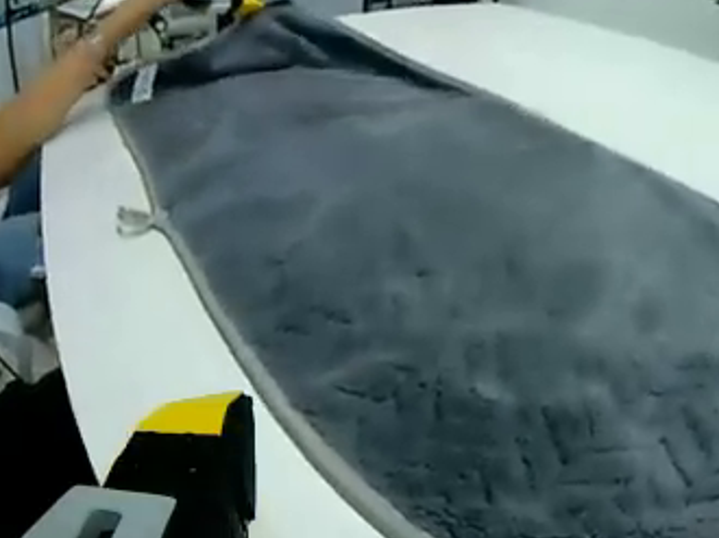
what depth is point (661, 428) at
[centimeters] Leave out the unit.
15.6

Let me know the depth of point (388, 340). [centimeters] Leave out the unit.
21.5

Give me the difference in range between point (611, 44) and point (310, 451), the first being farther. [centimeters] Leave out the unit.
57.2

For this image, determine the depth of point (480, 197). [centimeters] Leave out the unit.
30.2

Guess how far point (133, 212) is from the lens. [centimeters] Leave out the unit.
32.1

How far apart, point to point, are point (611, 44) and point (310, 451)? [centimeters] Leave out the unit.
93.7

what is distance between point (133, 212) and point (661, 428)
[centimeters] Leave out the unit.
35.6

